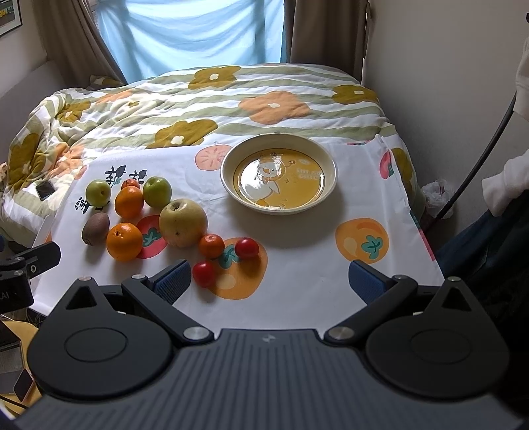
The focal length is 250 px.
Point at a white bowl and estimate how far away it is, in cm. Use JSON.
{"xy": [265, 144], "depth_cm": 48.4}
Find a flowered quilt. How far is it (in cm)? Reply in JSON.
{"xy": [228, 105], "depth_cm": 98.0}
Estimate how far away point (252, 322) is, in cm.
28.4
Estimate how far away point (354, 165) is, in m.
0.466
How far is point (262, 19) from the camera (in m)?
1.294
